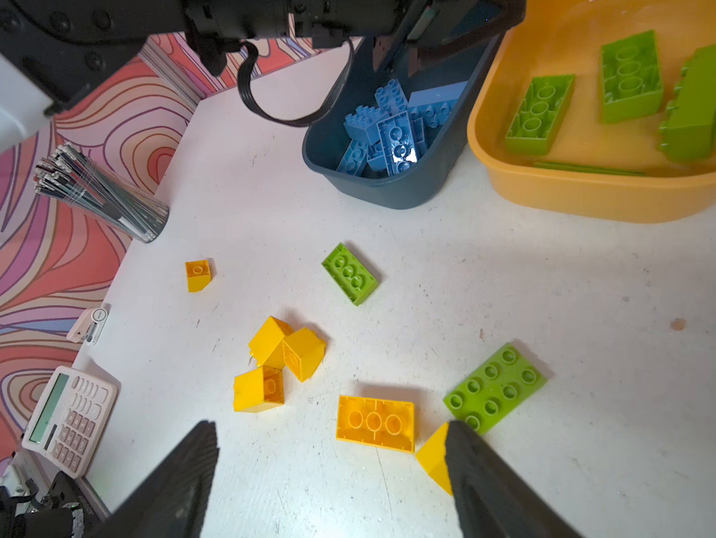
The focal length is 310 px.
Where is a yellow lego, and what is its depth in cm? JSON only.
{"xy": [376, 422], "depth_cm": 24.0}
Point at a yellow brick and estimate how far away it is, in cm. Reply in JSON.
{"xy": [303, 346], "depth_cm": 29.6}
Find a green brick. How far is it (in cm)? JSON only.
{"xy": [507, 378], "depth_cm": 21.5}
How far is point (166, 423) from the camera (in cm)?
39.1
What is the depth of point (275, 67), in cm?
64.3
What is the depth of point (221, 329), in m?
0.404
